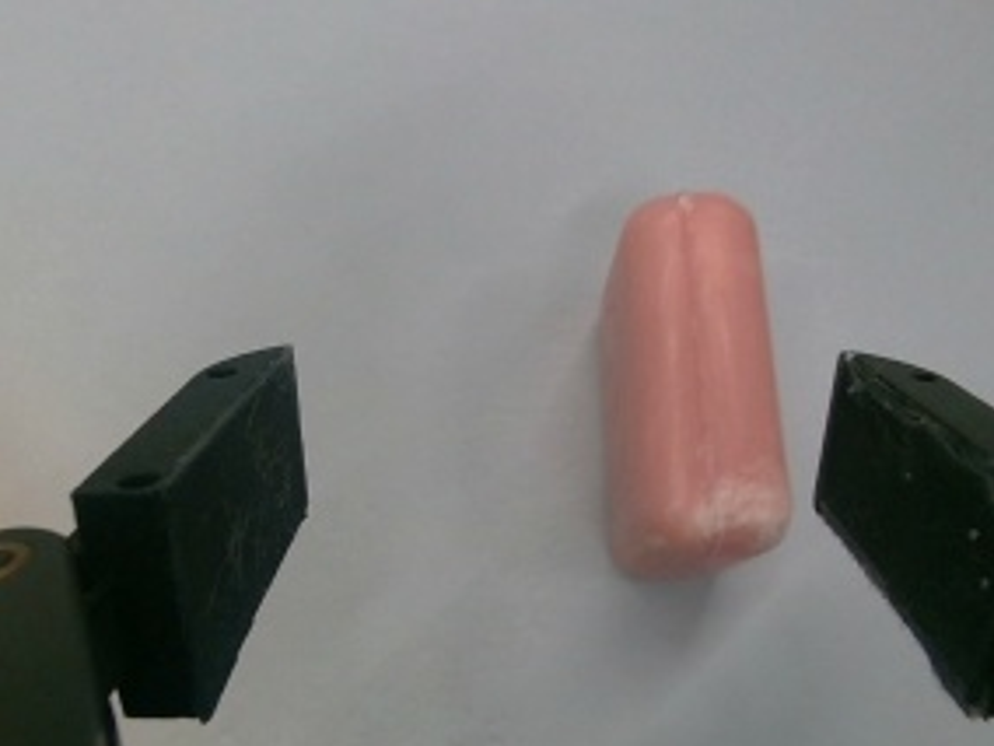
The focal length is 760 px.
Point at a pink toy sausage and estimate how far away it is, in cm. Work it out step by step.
Position in the image: (691, 383)
Endpoints: (680, 193), (703, 571)
Size in the image = √((703 - 680)² + (571 - 193)²) = 379 px
Real size ≈ 7.8 cm
Distance from the camera = focal length · real size / size in the image = 760 · 7.8 / 379 = 15.6 cm
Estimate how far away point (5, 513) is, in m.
0.193
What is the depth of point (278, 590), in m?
0.187
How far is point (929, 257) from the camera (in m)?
0.216
